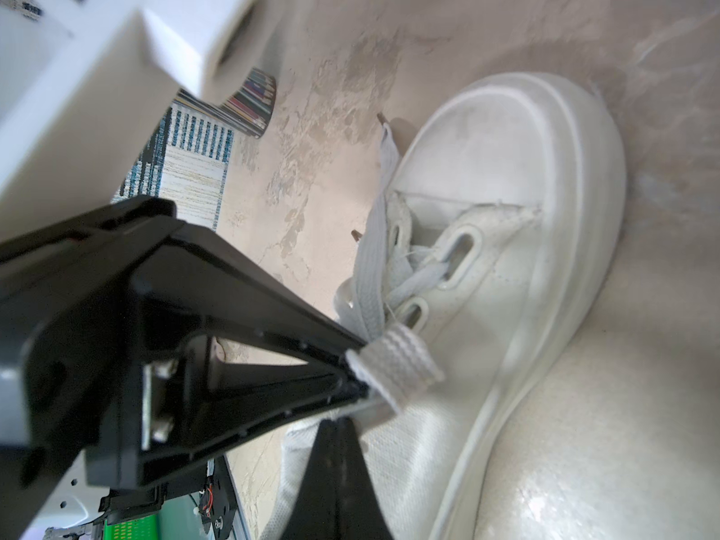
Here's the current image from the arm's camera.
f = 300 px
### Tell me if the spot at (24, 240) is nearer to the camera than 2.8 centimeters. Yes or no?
No.

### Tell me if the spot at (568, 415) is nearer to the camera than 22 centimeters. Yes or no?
Yes.

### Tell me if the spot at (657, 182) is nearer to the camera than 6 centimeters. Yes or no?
No.

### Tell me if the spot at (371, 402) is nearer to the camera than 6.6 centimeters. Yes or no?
No.

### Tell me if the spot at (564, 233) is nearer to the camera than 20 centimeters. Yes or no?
Yes.

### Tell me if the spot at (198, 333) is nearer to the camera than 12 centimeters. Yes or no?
Yes.

